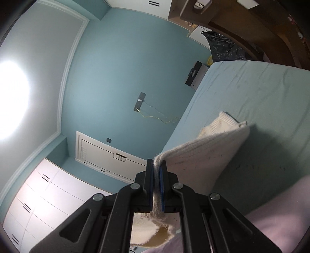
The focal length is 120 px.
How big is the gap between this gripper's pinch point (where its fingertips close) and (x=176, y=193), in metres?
0.059

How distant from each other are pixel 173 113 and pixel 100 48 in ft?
6.125

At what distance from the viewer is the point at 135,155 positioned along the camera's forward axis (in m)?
2.588

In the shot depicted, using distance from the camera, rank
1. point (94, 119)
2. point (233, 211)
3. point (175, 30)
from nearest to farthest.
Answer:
point (233, 211), point (175, 30), point (94, 119)

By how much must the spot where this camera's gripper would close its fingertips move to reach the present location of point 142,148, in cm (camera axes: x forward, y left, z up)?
(239.6, 28.3, -29.8)

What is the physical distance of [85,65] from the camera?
5.561ft

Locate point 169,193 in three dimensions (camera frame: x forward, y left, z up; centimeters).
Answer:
(7.3, -0.9, -4.0)

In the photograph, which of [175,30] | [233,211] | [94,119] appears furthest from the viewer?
[94,119]

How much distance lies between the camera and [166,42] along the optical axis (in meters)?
1.631

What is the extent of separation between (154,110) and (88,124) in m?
1.386

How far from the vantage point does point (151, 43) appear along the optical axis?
5.392 feet

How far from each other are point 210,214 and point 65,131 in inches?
118.48

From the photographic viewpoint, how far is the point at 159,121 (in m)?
2.272

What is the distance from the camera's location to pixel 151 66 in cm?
183.0

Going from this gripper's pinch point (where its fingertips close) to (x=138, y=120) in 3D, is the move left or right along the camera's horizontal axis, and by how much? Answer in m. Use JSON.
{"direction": "left", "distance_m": 0.343}

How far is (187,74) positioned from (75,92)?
2.170 m

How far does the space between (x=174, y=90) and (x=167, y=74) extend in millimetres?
310

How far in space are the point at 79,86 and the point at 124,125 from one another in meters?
1.211

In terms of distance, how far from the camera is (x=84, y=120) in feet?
6.997

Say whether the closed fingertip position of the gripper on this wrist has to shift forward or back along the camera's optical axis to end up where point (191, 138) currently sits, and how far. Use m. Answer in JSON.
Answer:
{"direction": "forward", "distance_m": 0.613}

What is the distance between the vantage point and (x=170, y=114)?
2212 mm

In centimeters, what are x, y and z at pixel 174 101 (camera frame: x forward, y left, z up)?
(211.5, -32.7, 57.1)

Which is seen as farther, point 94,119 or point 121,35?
point 94,119

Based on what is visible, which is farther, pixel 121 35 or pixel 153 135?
pixel 153 135

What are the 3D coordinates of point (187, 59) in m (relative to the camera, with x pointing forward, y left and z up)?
(1.765, -0.542, 1.290)

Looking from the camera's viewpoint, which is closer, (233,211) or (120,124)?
(233,211)

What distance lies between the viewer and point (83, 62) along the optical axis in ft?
5.462
